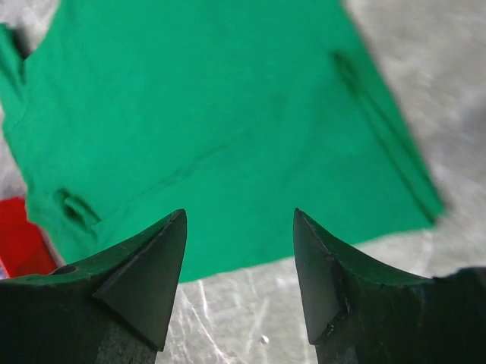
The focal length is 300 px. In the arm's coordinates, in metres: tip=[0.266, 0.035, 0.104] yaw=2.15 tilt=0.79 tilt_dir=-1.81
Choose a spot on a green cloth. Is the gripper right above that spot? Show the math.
Green cloth: pixel (238, 113)
Going straight down, the gripper lands at: (315, 171)
Gap right in the picture ≈ -0.069 m
Gap up in the picture ≈ 0.038 m
Picture right, in the arm's axes = (cos(yaw), sin(yaw)) = (cos(2.15), sin(2.15)) = (-0.547, 0.837)
Picture up, in the arm's axes = (-sin(yaw), cos(yaw)) = (-0.837, -0.547)
Move = gap right * picture right + gap up * picture up = -0.069 * (-0.547, 0.837) + 0.038 * (-0.837, -0.547) = (0.006, -0.079) m
Goal = tip + move = (0.266, 0.035) + (0.006, -0.079) = (0.272, -0.044) m
Length of the move = sqrt(0.006^2 + (-0.079)^2) = 0.079 m
Lined up (within 0.02 m)? 0.079 >= 0.02, so no
